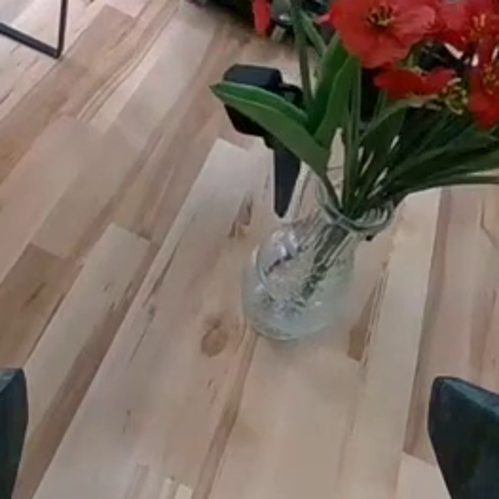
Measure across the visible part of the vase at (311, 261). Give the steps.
Actual size ≈ 6.7 cm
Endpoints: (268, 237), (349, 283)
Apparent size = √((349 − 268)² + (283 − 237)²) = 93 px
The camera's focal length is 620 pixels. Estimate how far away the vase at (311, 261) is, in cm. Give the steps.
Distance from the camera = focal length × actual size / apparent size = 620 × 6.7 / 93 = 44.7 cm
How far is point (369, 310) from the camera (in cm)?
50.6
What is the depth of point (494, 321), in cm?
53.4
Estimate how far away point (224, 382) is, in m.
0.437
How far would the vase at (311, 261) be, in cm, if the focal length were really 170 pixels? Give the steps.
Distance from the camera = focal length × actual size / apparent size = 170 × 6.7 / 93 = 12.2 cm
